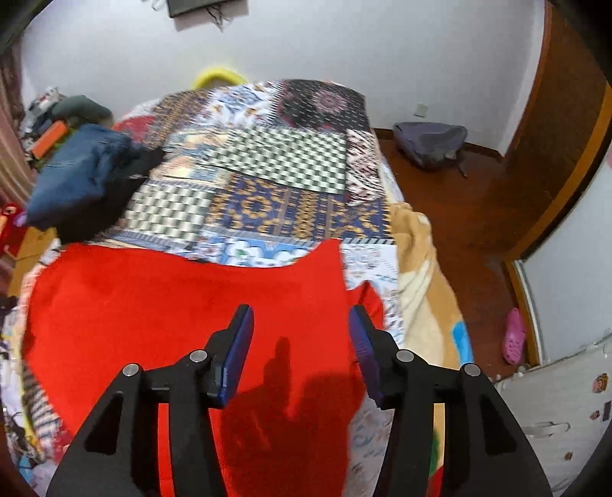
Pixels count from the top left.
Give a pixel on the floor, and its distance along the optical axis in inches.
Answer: x=471, y=214, 42 inches
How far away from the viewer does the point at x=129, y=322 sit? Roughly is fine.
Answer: 9 inches.
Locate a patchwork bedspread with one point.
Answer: x=275, y=199
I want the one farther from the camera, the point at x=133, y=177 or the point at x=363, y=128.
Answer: The point at x=363, y=128.
